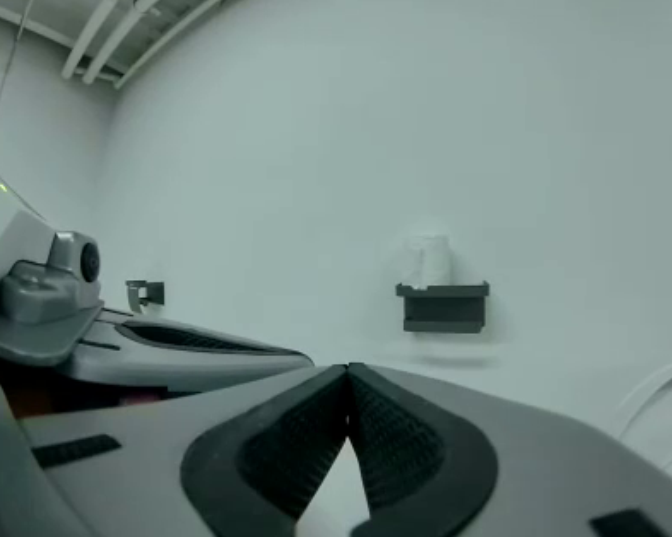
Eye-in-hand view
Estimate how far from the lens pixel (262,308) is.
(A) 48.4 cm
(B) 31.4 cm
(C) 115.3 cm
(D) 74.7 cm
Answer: (D) 74.7 cm
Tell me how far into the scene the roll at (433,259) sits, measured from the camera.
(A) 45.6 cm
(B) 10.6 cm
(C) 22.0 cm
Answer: (A) 45.6 cm
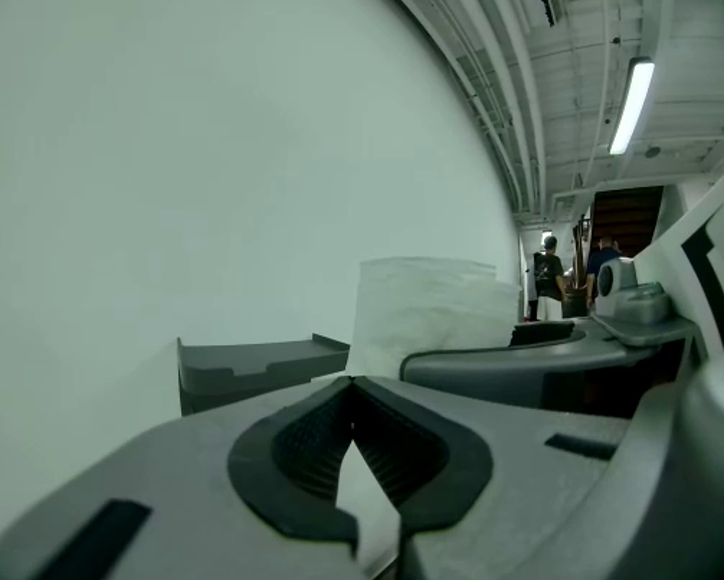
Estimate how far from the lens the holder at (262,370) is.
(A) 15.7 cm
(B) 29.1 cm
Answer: (A) 15.7 cm
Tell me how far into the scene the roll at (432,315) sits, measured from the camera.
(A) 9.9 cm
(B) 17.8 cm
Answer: (A) 9.9 cm
